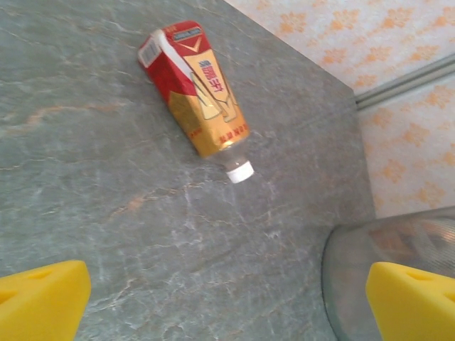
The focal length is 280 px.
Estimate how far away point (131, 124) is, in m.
0.292
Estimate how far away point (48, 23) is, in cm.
26.1
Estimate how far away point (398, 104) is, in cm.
68.7
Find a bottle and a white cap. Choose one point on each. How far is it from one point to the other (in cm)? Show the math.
Bottle: pixel (175, 56), depth: about 27.9 cm
White cap: pixel (239, 174), depth: about 31.6 cm
Gap in the image plane: about 13.5 cm
Depth gap = 31.6 - 27.9 = 3.7 cm
Total distance = sqrt(gap in the image plane^2 + depth gap^2) = sqrt(13.5^2 + 3.7^2) = 14.0 cm
